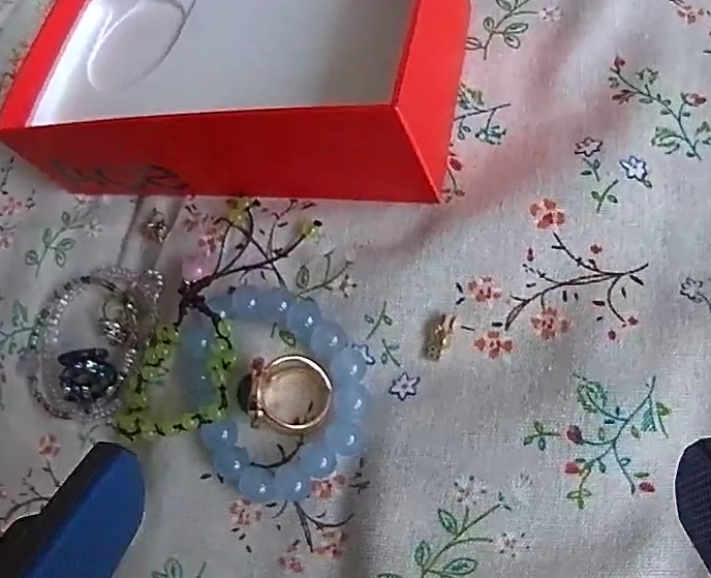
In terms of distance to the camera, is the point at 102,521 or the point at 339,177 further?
the point at 339,177

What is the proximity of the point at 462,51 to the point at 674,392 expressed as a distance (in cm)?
14.5

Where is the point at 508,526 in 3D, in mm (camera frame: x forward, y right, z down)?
(173, 44, 70)

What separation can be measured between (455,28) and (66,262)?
0.190m

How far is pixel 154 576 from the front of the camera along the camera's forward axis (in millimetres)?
192

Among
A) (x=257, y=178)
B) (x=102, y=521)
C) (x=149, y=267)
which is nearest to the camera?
(x=102, y=521)

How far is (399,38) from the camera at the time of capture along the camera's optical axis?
7.52 inches

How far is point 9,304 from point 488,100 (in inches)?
8.89

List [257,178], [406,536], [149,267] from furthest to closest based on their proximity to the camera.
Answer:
[149,267], [257,178], [406,536]

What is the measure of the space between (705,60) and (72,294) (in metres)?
0.273

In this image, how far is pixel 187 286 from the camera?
0.729 ft

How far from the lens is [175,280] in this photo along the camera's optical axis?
0.236 meters

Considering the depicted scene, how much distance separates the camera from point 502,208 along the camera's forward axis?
0.203 m

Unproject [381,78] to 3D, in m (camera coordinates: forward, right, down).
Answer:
(0.189, 0.007, -0.065)

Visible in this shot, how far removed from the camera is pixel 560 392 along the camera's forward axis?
0.181 meters

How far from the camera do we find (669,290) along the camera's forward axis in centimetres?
18.3

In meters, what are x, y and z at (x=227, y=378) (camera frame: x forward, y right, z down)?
(0.211, -0.043, 0.030)

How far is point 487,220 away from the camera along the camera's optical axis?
0.203 metres

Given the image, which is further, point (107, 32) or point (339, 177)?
point (107, 32)

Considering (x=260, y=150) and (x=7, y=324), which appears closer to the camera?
(x=260, y=150)

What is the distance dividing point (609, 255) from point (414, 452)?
0.087m

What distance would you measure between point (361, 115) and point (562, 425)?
0.106 metres

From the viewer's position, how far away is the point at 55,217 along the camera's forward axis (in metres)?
0.274
